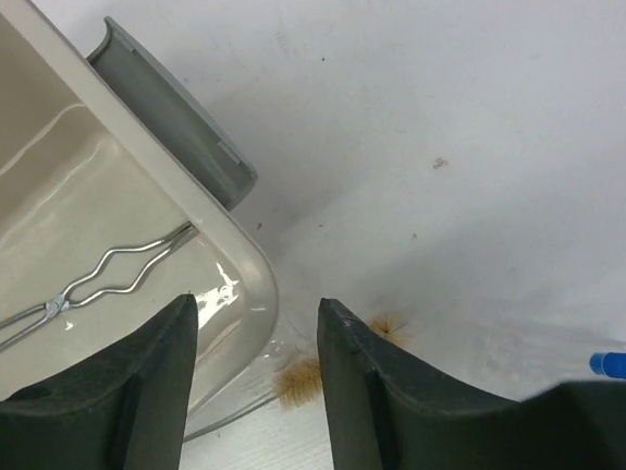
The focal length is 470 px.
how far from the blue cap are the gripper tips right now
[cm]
19.1cm

